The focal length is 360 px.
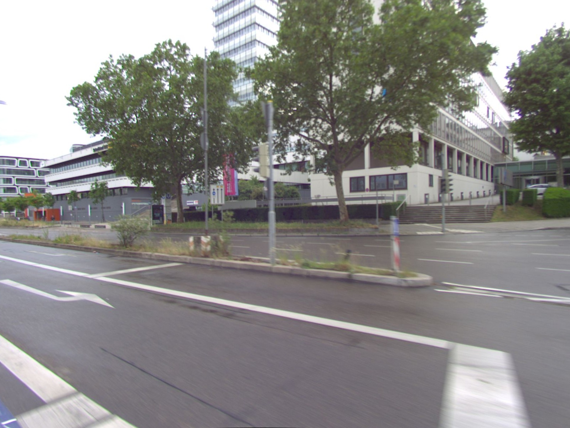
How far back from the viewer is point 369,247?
16.8 m

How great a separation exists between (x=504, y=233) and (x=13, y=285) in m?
24.3

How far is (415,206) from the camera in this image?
3588 centimetres

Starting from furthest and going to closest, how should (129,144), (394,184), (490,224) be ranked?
(394,184), (129,144), (490,224)

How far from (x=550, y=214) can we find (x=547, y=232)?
730cm

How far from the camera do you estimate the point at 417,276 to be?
7.75 meters

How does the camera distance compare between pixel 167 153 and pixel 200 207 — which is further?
pixel 200 207

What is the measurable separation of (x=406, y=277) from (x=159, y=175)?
31708 millimetres

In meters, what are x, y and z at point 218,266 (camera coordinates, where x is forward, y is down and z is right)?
(10.57, 1.52, -1.99)

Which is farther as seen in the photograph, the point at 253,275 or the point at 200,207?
the point at 200,207

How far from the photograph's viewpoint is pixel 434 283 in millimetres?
7675

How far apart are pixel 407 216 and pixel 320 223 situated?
22.9 feet

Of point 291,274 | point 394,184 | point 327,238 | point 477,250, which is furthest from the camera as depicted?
point 394,184

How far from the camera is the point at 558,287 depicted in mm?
7749

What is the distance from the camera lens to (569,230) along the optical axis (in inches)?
858

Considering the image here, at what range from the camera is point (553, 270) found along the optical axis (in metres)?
9.64

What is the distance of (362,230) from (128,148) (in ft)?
76.4

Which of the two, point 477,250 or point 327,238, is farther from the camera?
point 327,238

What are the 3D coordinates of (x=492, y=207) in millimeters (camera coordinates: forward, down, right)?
(29848, -528, 16668)

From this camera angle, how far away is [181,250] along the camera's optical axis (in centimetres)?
1184

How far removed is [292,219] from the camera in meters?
33.0

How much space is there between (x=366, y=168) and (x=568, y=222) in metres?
17.6

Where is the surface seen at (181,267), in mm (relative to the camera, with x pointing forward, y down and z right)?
(11195, 1666, -3329)
